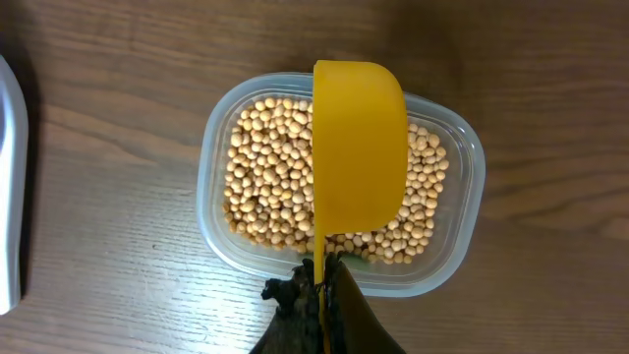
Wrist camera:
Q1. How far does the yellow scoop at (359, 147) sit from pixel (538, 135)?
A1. 22.6 cm

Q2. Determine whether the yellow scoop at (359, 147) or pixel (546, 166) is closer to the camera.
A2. the yellow scoop at (359, 147)

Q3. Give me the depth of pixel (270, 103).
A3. 18.9 cm

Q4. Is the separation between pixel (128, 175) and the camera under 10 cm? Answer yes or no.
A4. no

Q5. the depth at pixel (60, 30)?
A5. 23.0 cm

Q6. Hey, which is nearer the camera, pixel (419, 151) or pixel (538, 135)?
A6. pixel (419, 151)

